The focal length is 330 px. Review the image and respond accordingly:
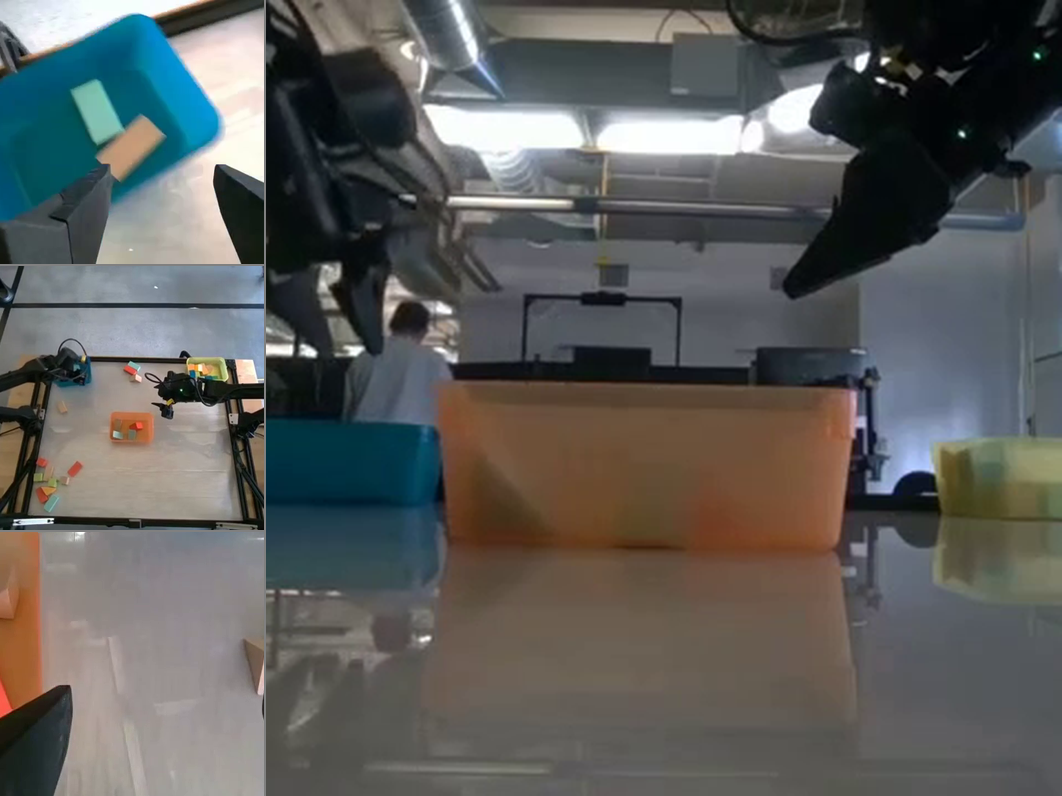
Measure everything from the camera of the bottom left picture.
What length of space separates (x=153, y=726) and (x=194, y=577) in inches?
6.72

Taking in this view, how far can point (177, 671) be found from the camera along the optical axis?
290 millimetres

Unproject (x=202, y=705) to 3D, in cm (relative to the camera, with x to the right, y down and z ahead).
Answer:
(6.1, 3.5, 28.0)

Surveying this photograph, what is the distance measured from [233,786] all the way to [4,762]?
0.756ft

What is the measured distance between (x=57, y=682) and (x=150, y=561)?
0.166 m

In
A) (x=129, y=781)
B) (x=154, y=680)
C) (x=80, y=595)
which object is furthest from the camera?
(x=80, y=595)

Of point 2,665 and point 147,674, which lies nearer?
point 2,665

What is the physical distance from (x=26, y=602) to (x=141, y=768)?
16.7 centimetres

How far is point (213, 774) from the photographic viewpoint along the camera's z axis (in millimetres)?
257

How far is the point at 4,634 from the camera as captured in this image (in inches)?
10.72

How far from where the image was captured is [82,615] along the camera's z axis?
29.7cm

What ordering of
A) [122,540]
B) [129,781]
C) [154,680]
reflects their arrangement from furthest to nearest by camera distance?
[122,540], [154,680], [129,781]

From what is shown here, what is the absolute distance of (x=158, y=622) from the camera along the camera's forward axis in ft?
1.014

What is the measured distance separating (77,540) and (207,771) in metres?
0.256

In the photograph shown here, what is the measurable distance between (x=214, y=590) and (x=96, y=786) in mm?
226

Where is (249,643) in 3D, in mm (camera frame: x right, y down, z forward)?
(113, -20, 309)

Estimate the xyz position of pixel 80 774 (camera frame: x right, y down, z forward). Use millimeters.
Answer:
(-37, 80, 239)

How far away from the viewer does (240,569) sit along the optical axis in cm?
36.1

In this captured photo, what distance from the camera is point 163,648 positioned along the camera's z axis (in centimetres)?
29.8

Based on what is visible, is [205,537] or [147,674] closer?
[147,674]

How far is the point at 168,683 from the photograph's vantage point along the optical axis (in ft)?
0.931

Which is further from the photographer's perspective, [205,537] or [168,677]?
[205,537]

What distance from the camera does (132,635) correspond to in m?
0.298
